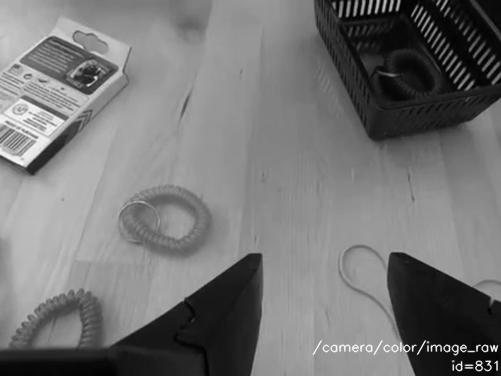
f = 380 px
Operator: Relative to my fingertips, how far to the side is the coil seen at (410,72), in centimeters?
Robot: 8.3 right
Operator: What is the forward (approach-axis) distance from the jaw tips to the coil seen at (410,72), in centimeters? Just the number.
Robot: 22.8
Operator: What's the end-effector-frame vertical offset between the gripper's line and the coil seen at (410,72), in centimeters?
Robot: 5.0 up
